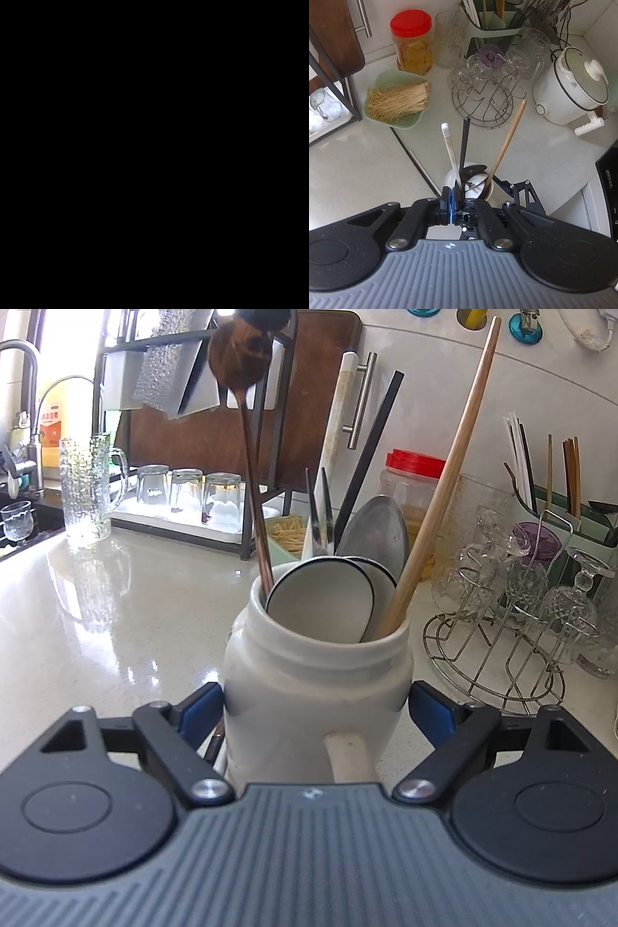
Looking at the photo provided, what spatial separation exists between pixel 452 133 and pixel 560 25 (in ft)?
2.27

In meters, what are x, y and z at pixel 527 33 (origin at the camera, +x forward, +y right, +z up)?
(0.366, 0.168, 0.306)

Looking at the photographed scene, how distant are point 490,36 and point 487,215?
16.74 inches

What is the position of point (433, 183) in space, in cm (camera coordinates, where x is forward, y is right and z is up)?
(39.2, -6.4, -6.4)

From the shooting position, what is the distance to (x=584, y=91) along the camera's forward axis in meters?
0.32

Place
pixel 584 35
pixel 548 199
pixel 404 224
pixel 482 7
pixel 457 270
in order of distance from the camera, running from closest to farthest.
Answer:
1. pixel 457 270
2. pixel 404 224
3. pixel 482 7
4. pixel 548 199
5. pixel 584 35

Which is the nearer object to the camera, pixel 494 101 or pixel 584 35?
pixel 494 101

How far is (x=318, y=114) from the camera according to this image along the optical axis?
329 mm

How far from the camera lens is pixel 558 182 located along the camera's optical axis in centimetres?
45.9

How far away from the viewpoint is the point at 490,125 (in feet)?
1.46

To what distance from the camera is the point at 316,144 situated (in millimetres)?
347

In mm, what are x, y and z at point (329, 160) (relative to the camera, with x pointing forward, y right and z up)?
(350, -324, -17)

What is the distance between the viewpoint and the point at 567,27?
588mm

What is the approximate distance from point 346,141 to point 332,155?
54mm

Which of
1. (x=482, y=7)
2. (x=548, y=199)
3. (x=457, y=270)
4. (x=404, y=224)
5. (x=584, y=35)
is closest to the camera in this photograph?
(x=457, y=270)

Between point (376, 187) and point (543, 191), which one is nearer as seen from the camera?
point (376, 187)

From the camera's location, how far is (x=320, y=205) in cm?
32.5

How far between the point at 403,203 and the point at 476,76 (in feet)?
1.04

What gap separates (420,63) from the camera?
396 millimetres

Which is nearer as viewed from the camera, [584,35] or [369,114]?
[369,114]

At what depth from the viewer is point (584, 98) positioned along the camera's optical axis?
339 mm

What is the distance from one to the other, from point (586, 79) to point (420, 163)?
1.436 feet

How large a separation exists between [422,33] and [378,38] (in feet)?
0.46
